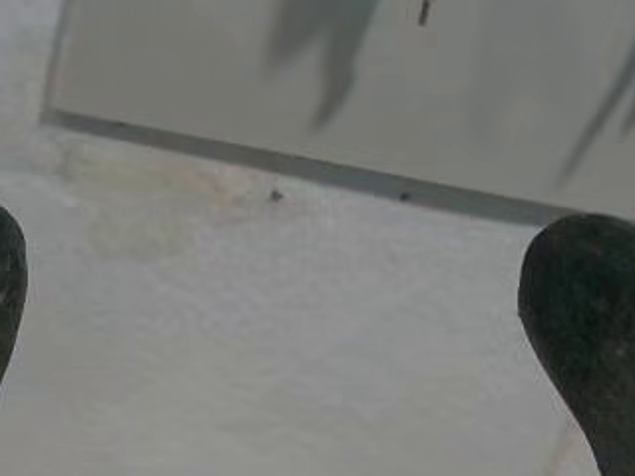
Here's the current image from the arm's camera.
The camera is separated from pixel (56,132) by 11 inches.
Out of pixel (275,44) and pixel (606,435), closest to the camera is pixel (606,435).
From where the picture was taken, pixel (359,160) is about 13 inches away.
